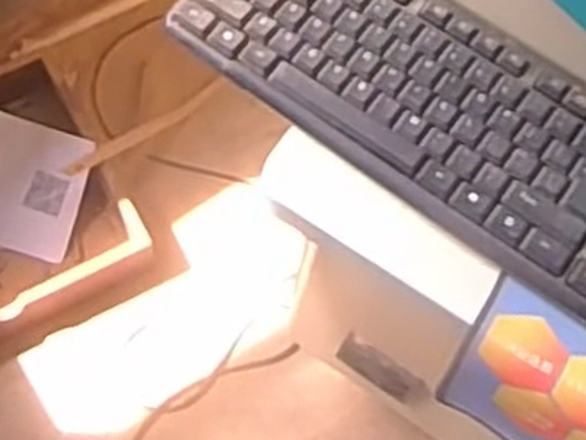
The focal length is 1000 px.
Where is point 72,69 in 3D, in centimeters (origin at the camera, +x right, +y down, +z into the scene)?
(-39.2, -26.8, 175.1)

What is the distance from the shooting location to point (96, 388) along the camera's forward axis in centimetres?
152.7

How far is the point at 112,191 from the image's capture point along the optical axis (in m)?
1.571

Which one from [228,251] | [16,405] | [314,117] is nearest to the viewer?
[314,117]

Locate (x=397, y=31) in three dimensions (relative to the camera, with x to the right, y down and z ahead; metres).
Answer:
(0.065, -0.119, 0.633)

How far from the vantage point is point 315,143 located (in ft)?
2.048

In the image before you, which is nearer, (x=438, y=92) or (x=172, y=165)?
(x=438, y=92)

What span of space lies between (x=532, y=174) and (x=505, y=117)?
0.130ft

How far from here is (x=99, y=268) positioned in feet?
5.124

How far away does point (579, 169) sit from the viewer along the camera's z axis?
1.997ft

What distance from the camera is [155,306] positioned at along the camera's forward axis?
1608 millimetres

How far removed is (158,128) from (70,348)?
0.401 m

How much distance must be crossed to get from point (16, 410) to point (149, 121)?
0.528 metres

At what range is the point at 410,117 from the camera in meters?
0.613

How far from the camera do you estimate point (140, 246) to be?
1.555 metres

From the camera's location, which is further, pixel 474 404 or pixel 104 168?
pixel 104 168

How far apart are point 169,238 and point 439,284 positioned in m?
1.102

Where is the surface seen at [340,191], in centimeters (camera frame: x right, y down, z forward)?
(2.9, -1.8, 62.4)

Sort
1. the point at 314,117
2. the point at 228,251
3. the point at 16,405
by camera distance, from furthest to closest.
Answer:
the point at 228,251 → the point at 16,405 → the point at 314,117

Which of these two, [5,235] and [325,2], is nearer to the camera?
[325,2]

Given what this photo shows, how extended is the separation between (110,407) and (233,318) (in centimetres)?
23.9

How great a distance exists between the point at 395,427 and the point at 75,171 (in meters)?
0.630

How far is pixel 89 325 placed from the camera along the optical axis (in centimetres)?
157.2
